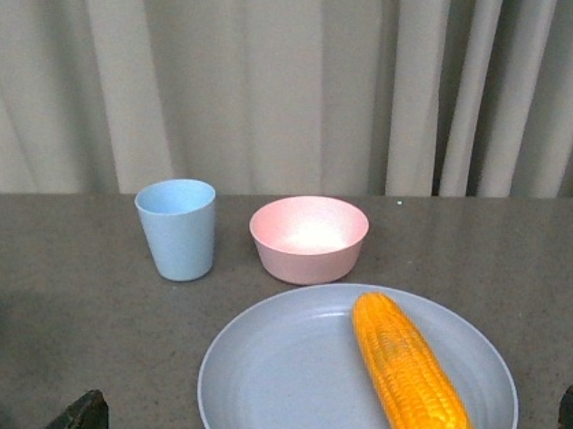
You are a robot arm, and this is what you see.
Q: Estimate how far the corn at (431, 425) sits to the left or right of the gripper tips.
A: right: 79 mm
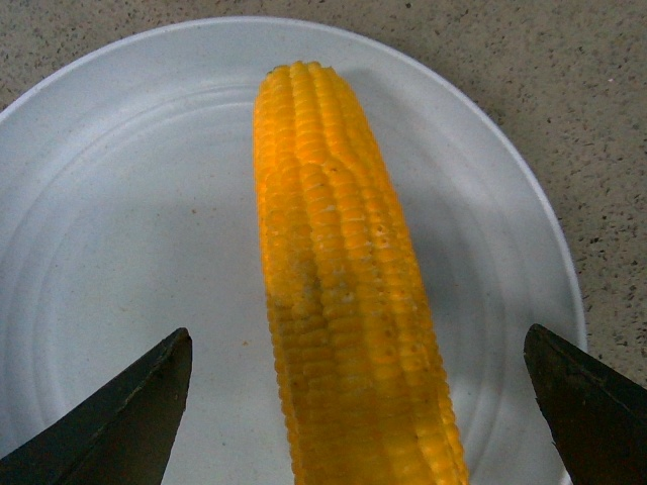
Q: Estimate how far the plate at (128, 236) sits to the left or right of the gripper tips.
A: left: 84 mm
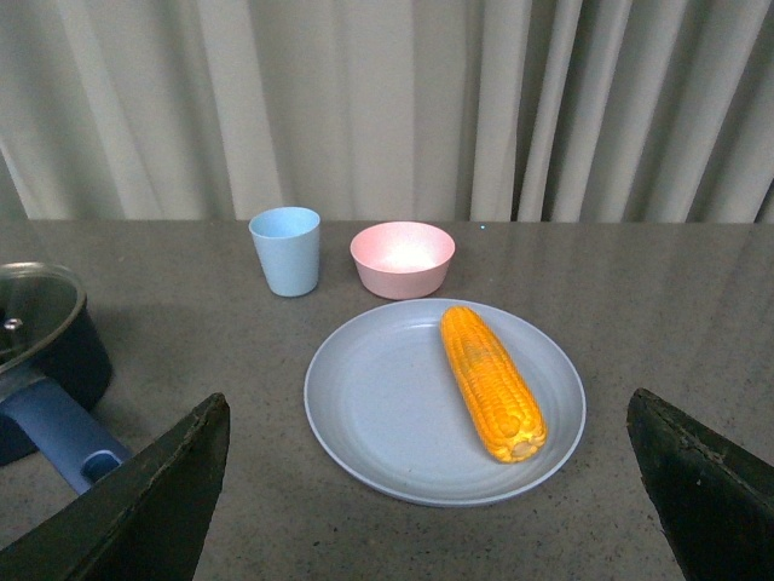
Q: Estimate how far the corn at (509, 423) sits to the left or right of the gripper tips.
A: right: 77 mm
